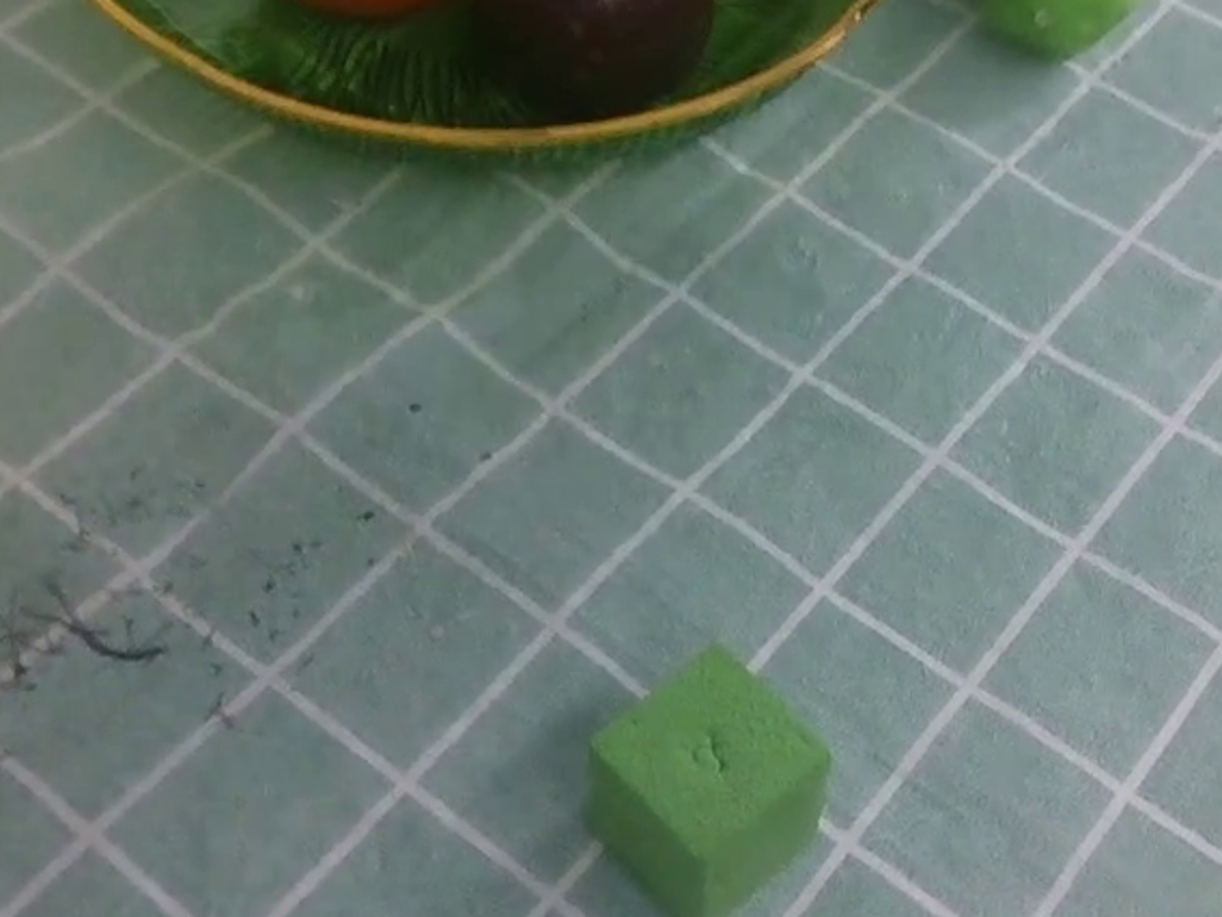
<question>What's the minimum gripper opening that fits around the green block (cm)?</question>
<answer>4.6</answer>
